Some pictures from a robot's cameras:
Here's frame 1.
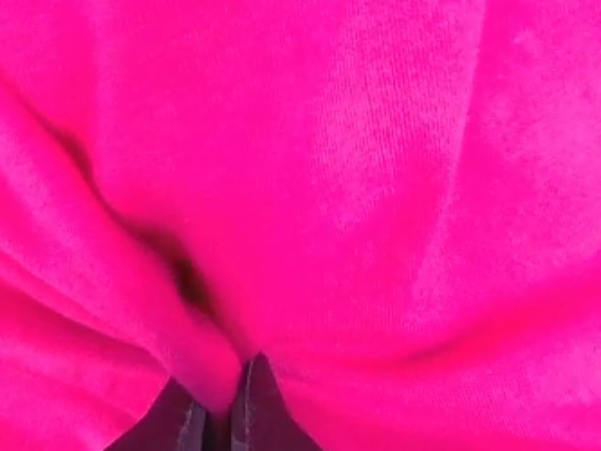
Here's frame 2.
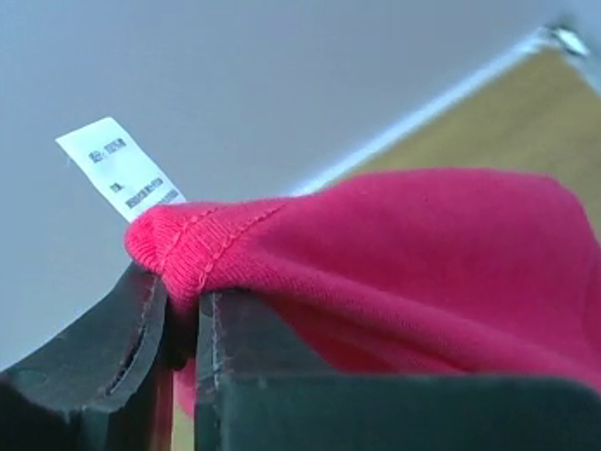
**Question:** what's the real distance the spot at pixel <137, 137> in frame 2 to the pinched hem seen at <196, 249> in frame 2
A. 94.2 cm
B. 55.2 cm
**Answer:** B

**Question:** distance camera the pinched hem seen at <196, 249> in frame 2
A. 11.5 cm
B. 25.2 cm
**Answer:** A

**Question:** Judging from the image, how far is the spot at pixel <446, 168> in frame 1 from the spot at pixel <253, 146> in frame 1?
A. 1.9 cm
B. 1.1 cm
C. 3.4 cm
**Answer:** C

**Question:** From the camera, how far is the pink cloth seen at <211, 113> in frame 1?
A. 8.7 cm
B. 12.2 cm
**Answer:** B

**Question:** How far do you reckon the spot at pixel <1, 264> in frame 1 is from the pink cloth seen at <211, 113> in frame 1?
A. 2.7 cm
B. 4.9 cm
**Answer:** B

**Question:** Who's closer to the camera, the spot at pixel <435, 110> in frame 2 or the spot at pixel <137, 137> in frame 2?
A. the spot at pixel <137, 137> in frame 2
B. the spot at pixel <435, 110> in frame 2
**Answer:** A

